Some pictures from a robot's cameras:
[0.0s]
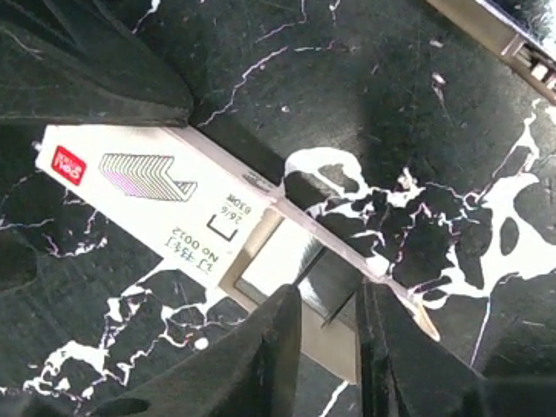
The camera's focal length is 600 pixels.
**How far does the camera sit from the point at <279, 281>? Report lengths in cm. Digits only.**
15.7

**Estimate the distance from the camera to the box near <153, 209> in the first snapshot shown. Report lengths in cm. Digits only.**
15.0

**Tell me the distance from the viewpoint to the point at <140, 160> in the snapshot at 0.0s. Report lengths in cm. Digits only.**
14.7

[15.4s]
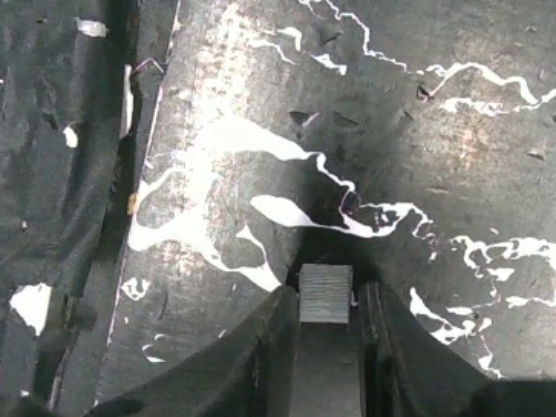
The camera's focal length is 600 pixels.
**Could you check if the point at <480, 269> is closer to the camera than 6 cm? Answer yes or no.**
no

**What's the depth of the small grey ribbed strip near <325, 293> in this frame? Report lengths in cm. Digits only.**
15.0

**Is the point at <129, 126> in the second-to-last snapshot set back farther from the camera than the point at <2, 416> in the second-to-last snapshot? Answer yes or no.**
yes

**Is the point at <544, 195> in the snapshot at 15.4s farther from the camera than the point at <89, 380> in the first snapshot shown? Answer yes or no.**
no

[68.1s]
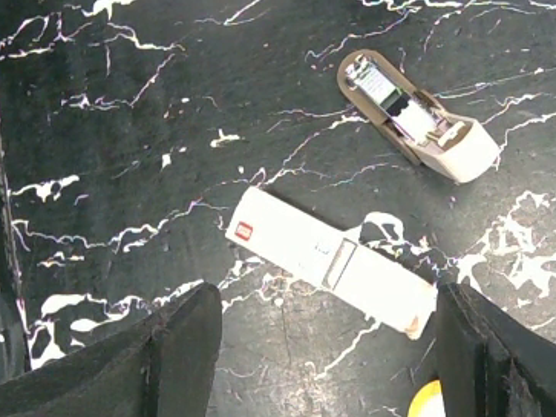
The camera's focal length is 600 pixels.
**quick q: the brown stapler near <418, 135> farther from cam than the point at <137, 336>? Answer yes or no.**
yes

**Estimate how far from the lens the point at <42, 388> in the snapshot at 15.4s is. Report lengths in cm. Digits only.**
17.1

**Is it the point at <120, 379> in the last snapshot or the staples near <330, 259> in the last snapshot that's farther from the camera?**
staples near <330, 259> in the last snapshot

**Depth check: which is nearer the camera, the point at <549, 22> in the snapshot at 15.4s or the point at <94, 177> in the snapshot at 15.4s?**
point at <549, 22> in the snapshot at 15.4s

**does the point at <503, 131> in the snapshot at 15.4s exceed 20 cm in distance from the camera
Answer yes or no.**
no

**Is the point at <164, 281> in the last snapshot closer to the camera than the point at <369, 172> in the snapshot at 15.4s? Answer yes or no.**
no

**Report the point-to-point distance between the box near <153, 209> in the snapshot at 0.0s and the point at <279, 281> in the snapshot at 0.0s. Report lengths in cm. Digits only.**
3.6

